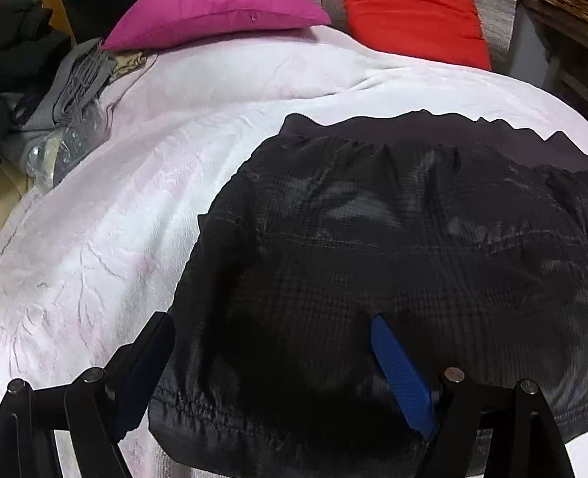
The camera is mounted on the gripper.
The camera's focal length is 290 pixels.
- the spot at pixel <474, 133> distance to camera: 0.25m
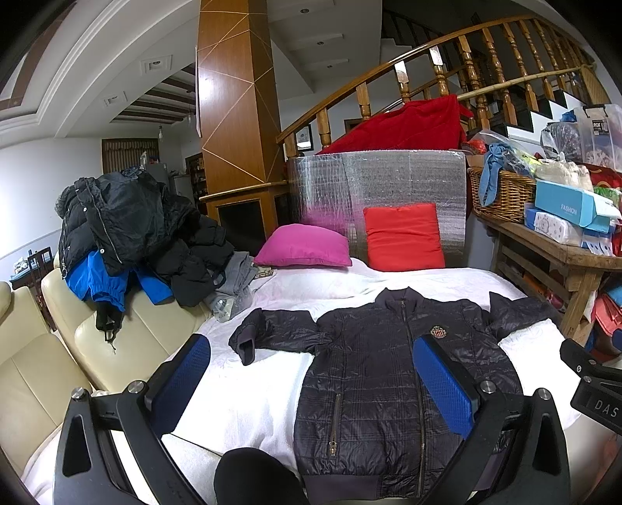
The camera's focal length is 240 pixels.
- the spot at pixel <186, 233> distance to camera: 0.81m
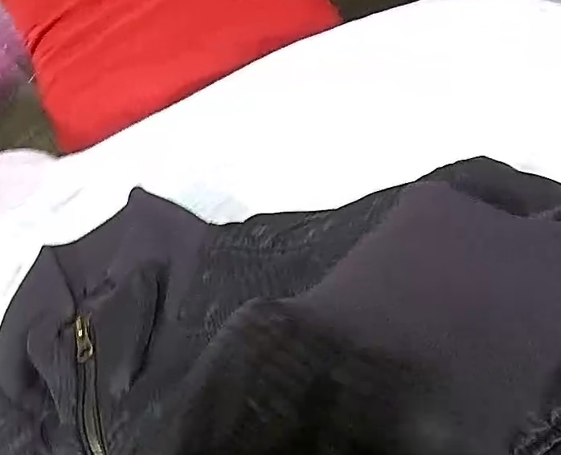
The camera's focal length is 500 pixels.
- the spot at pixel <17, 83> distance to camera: 0.75m
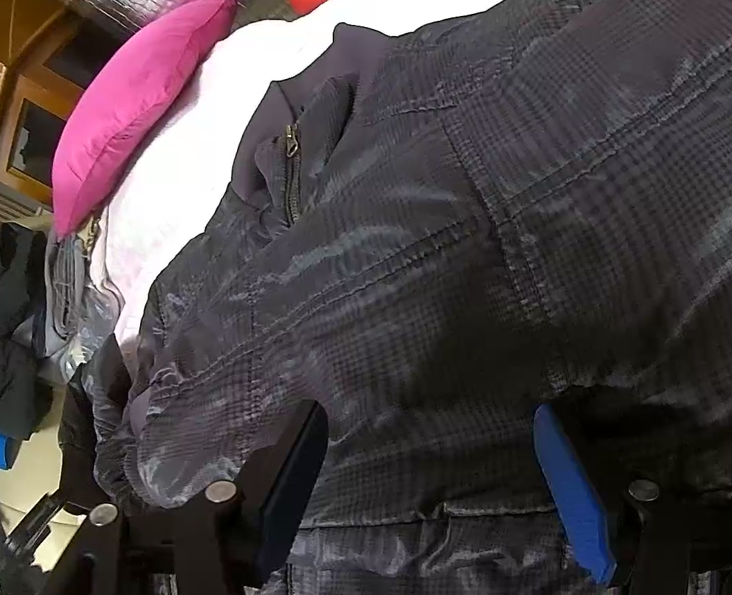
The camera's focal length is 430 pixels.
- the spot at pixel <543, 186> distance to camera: 0.13m
